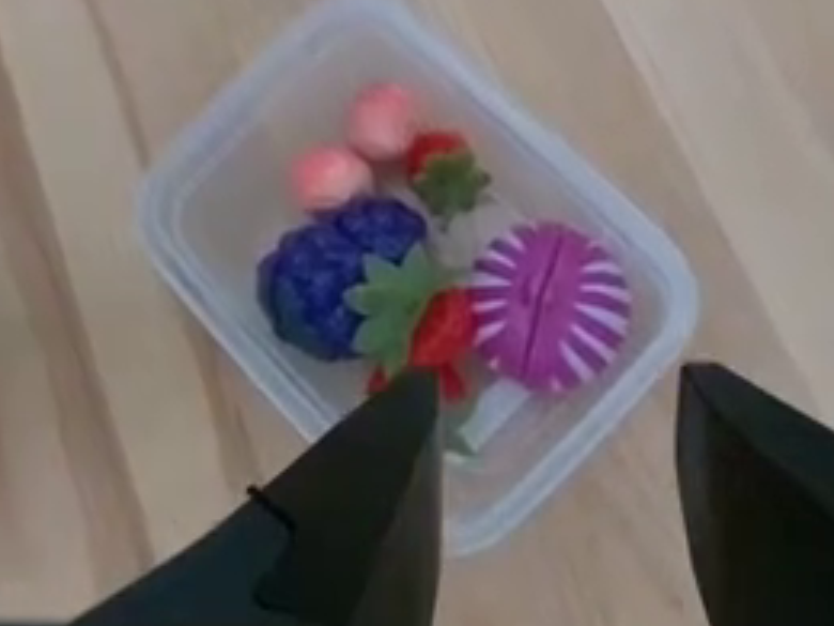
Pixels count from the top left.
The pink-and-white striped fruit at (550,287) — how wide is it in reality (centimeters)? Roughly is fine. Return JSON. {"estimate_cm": 5}
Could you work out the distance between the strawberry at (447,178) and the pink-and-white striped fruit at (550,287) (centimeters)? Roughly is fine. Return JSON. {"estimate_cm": 7}
